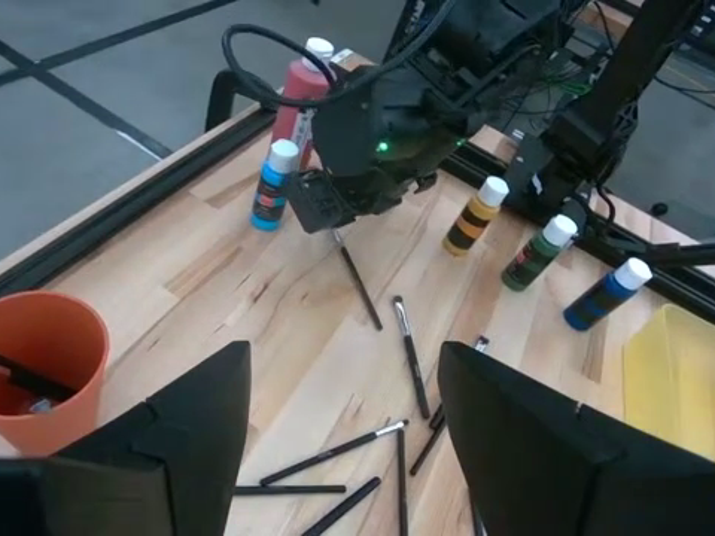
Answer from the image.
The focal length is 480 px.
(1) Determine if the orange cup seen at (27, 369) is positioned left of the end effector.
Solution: Yep.
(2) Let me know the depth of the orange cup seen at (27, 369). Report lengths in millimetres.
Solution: 299 mm.
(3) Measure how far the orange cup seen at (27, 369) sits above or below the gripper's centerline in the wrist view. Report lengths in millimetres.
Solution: 104 mm down.
